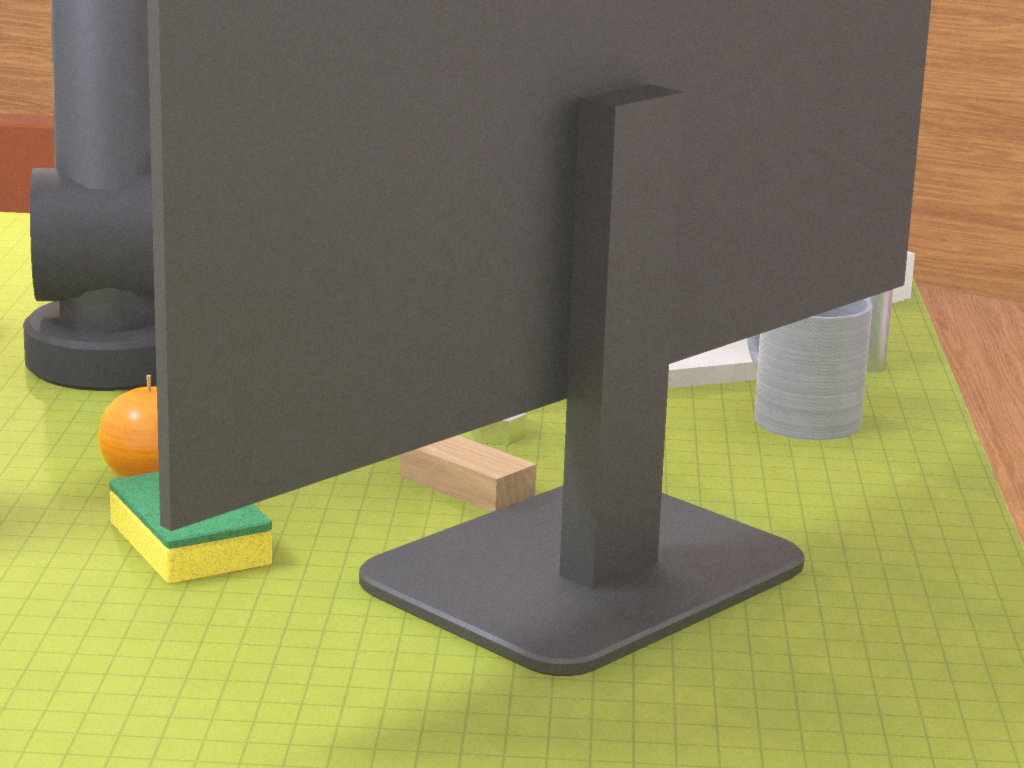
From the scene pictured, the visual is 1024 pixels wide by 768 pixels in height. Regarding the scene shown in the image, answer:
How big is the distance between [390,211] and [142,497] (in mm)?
298

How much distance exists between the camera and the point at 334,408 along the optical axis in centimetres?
106.5

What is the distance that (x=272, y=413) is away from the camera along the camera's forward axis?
1.04 m

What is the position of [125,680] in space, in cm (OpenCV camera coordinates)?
(-19.6, 15.0, 111.4)

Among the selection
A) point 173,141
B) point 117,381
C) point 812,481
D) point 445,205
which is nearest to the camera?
point 173,141

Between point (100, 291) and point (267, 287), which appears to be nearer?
point (267, 287)

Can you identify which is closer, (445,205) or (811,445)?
(445,205)

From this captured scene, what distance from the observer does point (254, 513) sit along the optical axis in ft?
4.10

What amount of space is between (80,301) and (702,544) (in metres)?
0.50

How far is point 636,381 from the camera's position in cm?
119.0

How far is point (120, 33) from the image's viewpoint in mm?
1498

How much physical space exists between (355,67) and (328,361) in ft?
0.46

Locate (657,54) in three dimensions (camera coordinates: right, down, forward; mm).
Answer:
(78, -176, 1173)

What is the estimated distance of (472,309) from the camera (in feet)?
3.67

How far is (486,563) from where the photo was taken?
123.8 cm

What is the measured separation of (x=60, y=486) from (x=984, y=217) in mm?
3680

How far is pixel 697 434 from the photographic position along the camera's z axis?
1468 mm
